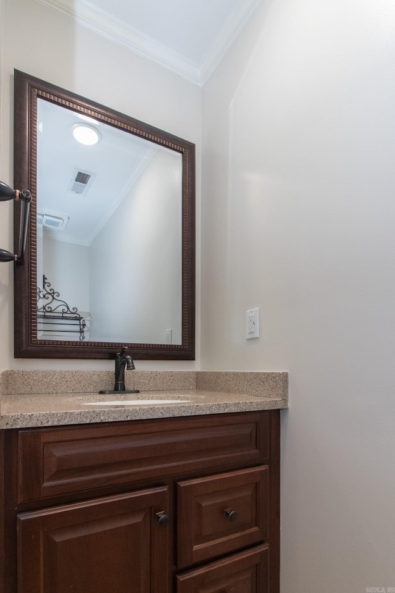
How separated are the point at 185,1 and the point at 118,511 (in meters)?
1.89

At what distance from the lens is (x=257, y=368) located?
1361 millimetres

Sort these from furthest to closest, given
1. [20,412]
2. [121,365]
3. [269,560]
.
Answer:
[121,365] > [269,560] > [20,412]

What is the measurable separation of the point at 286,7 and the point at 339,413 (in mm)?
1439

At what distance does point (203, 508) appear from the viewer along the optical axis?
1.03 metres

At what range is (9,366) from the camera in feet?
4.23

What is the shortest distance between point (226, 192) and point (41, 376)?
108cm

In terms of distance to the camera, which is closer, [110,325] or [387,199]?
[387,199]

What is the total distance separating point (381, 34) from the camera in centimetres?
98

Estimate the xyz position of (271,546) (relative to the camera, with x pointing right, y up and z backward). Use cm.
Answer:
(24, -81, -118)

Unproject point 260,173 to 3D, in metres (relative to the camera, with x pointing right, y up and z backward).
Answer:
(0.25, 0.48, -1.43)

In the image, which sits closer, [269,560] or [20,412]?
[20,412]

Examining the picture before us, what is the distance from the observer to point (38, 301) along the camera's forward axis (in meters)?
1.36

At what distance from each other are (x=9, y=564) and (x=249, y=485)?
0.67m

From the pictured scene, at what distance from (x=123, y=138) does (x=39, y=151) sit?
0.39 meters

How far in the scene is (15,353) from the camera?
1.29m

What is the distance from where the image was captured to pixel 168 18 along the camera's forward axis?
1607mm

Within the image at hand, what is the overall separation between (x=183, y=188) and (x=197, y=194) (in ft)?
0.28

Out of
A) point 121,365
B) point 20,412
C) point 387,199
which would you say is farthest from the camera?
point 121,365

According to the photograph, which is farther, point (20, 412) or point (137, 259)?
point (137, 259)

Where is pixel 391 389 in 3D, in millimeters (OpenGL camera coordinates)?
(484, -231, -905)

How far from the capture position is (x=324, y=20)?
1.17 metres

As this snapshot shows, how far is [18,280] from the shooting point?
1.31 meters
